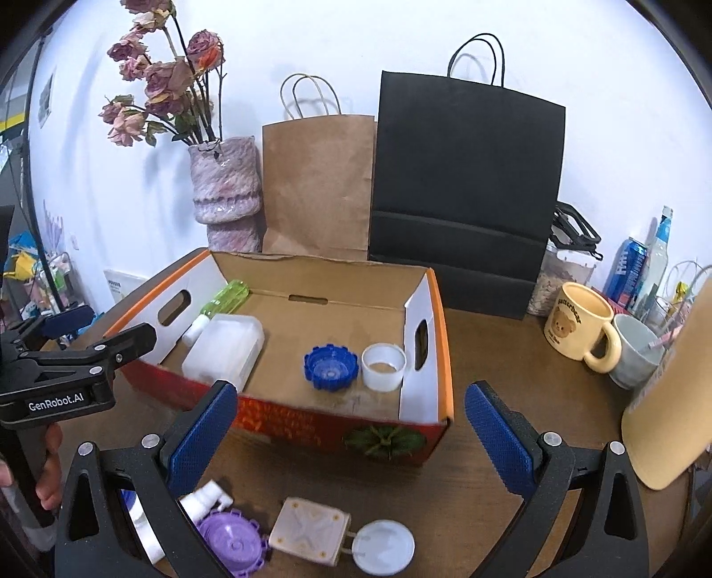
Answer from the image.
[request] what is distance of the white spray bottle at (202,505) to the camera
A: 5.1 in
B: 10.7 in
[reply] A: 5.1 in
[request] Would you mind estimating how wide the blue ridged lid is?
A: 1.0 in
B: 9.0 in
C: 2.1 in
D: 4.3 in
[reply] C: 2.1 in
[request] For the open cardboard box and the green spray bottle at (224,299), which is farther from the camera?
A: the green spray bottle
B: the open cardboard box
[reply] A: the green spray bottle
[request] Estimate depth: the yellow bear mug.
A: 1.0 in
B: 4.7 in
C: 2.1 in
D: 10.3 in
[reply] D: 10.3 in
